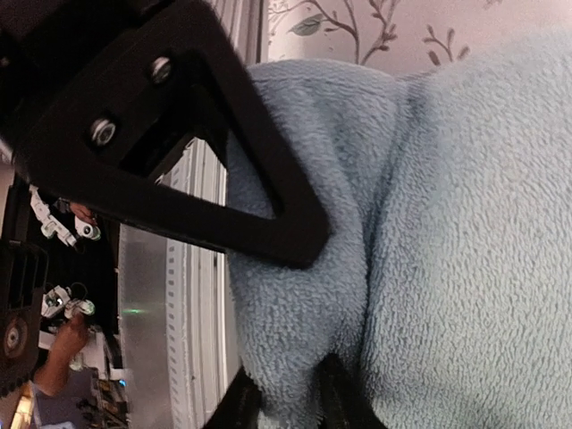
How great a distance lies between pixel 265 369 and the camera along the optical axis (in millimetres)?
72

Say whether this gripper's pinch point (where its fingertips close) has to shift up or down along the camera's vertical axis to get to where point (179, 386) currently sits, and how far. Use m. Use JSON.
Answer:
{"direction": "down", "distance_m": 0.111}

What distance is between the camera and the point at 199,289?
0.22m

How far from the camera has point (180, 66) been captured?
0.221 feet

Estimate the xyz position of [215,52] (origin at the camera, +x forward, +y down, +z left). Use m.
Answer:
(0.068, -0.040, 0.018)

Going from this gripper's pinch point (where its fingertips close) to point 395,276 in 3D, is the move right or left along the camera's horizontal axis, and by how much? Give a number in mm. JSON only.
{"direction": "right", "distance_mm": 28}

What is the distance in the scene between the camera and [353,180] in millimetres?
85

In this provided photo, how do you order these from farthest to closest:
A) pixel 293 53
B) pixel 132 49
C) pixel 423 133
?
pixel 293 53 → pixel 423 133 → pixel 132 49

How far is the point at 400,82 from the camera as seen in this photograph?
85mm

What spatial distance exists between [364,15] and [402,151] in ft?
0.27

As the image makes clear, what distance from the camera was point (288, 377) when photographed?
73 millimetres

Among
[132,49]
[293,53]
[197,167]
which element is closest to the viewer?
[132,49]

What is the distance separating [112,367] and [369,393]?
703mm

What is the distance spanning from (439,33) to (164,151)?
4.32 inches

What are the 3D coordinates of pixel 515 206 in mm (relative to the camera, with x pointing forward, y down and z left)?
(59, -1, -55)

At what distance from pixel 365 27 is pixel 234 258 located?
11.4 cm

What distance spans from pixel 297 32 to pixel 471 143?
0.439 ft

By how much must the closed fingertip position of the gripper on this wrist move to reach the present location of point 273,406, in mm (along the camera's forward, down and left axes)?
(-20, 2, 5)

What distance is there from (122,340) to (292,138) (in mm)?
643

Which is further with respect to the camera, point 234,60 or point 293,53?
point 293,53

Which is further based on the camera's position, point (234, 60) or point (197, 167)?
point (197, 167)

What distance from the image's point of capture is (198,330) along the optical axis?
217 millimetres

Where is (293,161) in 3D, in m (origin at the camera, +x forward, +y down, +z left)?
(0.078, -0.013, -0.002)

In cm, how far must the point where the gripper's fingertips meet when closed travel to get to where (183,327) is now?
17.4

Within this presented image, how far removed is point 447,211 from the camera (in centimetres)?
7.2

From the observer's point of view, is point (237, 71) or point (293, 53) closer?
point (237, 71)

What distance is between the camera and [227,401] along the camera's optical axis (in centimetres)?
6.5
